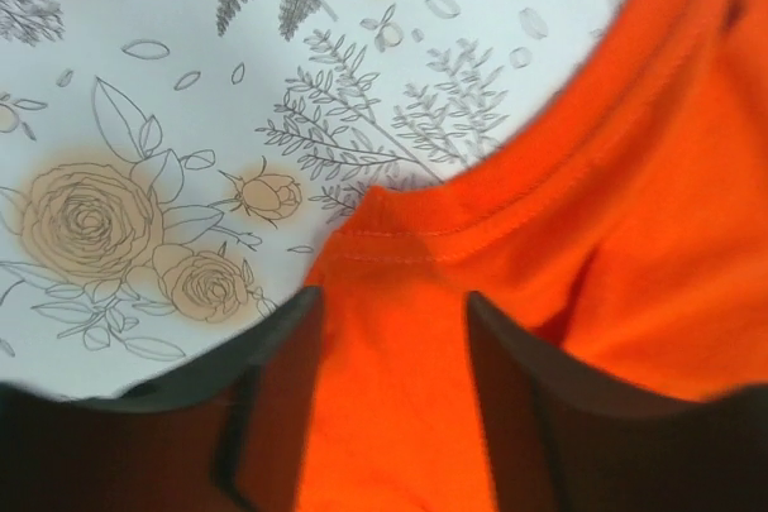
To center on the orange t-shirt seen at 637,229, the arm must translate right.
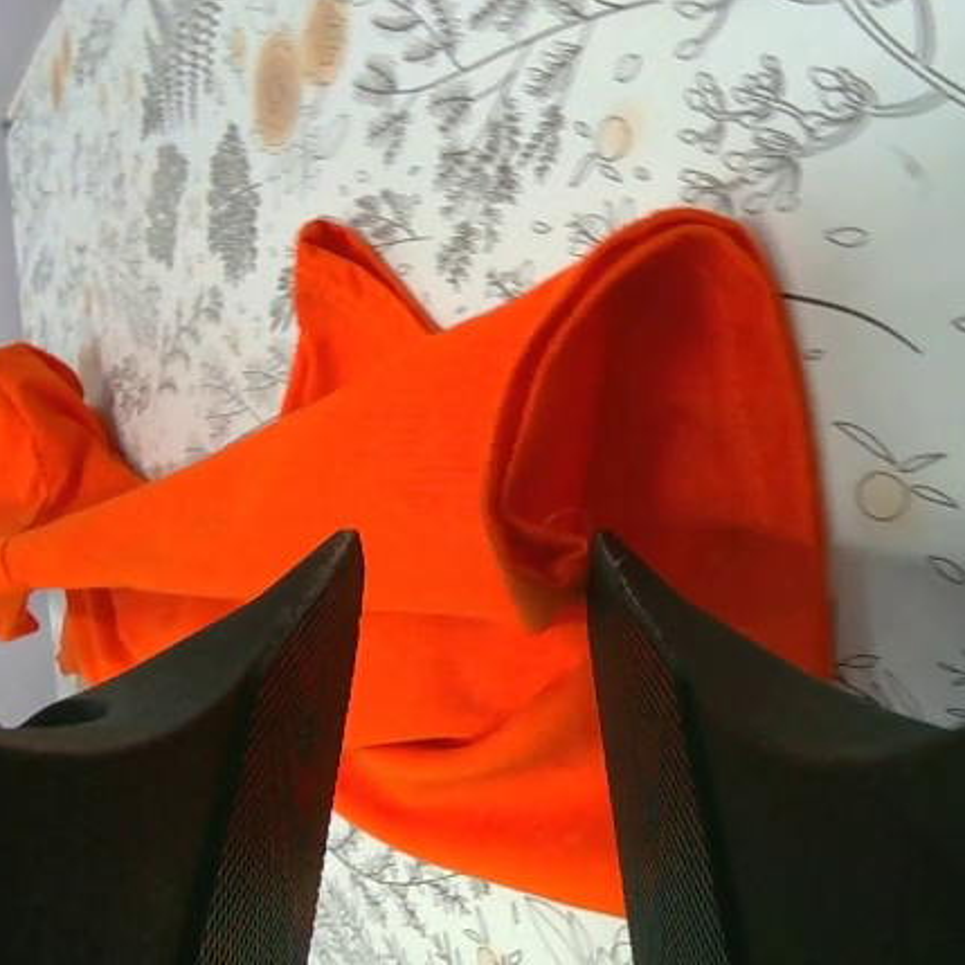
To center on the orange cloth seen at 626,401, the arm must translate right.
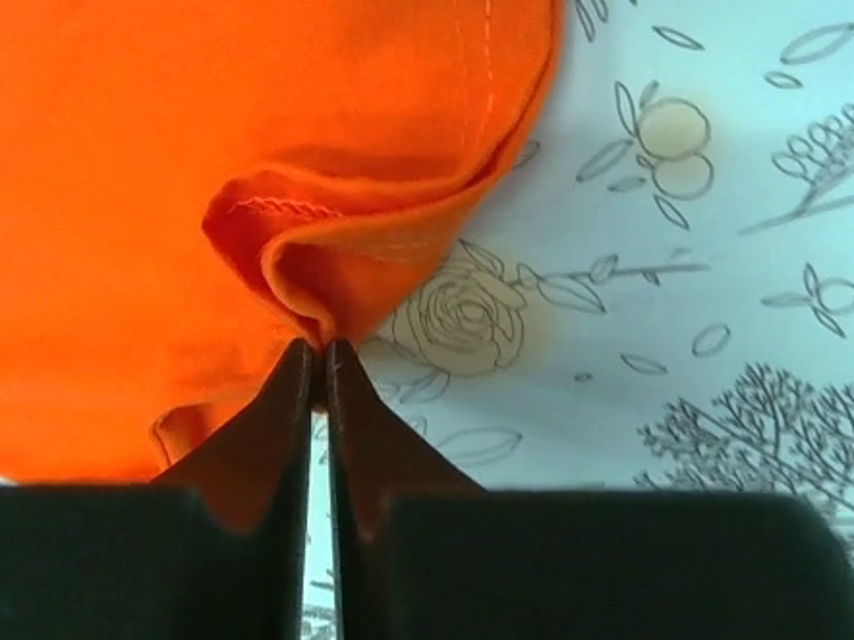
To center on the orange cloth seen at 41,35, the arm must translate left.
